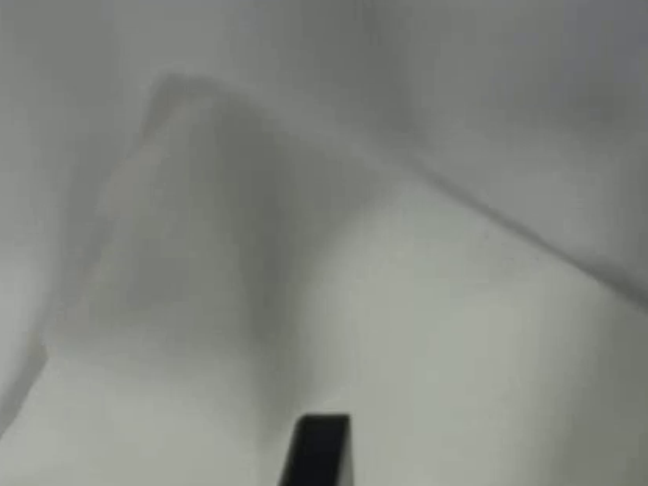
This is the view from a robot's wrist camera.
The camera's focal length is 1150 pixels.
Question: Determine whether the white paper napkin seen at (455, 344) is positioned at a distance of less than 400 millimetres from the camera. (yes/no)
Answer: Yes.

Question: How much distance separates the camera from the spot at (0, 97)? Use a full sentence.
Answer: From the viewpoint of this photo, the spot at (0, 97) is 187 millimetres away.

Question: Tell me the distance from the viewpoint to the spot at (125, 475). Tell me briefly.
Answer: The spot at (125, 475) is at a depth of 198 millimetres.

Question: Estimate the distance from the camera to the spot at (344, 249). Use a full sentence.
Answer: Along the camera's viewing axis, the spot at (344, 249) is 184 millimetres out.

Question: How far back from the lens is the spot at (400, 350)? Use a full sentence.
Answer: Seen from the camera, the spot at (400, 350) lies at a depth of 186 millimetres.

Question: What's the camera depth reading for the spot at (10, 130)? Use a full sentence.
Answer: The spot at (10, 130) appears at a camera distance of 188 millimetres.

